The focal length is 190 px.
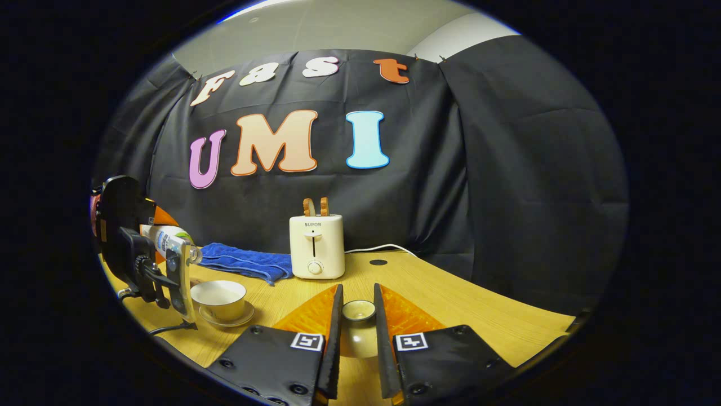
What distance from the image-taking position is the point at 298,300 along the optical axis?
0.963 ft

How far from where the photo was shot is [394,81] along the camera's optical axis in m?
0.74

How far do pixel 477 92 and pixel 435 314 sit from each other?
95.4 cm

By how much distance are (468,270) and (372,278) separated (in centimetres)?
50.5

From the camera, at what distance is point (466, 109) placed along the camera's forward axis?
2.057 feet

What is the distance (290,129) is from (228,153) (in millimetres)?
330

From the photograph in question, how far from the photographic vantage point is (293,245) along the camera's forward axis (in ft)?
1.35

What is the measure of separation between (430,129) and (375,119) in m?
0.25

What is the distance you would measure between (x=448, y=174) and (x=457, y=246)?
34.7 centimetres

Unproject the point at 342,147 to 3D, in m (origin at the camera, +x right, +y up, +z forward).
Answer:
(-0.070, 0.283, 0.722)

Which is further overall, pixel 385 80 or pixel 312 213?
pixel 385 80

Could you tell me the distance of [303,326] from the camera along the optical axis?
7.7 centimetres

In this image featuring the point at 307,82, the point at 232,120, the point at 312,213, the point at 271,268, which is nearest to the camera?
the point at 271,268

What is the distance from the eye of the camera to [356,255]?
0.67 m

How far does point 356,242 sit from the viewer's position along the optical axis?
2.321 feet

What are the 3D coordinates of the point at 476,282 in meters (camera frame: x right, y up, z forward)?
(0.504, -0.365, 0.593)

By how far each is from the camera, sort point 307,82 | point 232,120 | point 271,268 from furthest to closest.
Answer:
point 307,82
point 232,120
point 271,268

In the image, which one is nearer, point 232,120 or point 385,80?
point 232,120

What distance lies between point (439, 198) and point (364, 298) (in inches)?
21.29

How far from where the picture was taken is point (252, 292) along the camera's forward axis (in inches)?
11.70

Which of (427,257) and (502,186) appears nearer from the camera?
(502,186)

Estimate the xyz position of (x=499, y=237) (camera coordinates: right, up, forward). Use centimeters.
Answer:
(52.4, -12.8, 52.0)

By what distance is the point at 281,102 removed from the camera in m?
0.68
